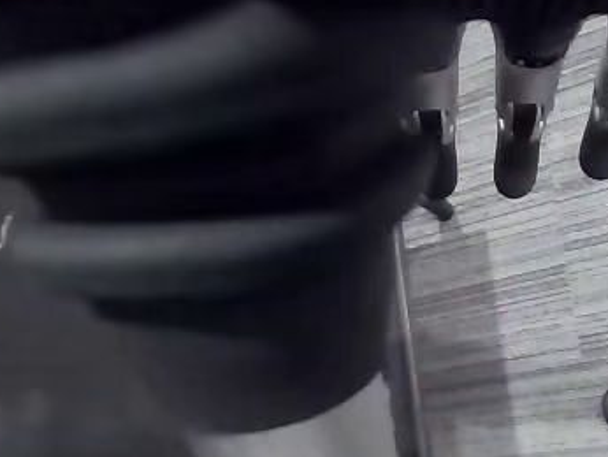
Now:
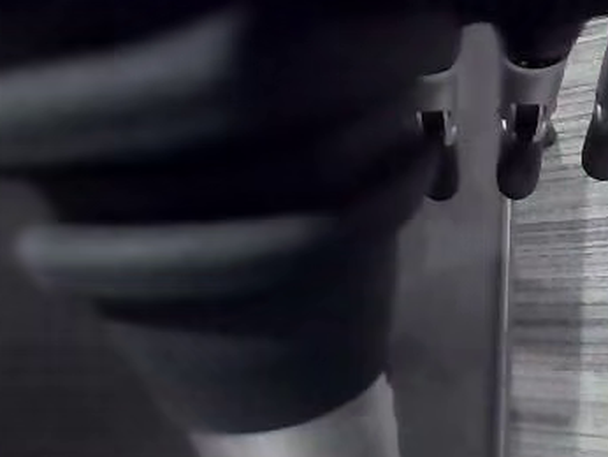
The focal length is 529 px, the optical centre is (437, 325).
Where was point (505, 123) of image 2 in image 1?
on the gripper
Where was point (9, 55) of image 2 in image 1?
on the gripper
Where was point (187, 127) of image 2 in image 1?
on the gripper
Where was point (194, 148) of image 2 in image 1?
on the gripper
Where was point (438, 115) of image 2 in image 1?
on the gripper
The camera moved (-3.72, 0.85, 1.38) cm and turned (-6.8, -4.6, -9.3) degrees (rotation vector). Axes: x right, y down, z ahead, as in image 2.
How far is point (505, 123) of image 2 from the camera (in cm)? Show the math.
Match in image 1: it moves with the camera, so can't triangulate
Depth by eye ≈ 15.9 cm
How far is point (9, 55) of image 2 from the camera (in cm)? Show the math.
Match in image 1: it moves with the camera, so can't triangulate
Depth by eye ≈ 3.9 cm
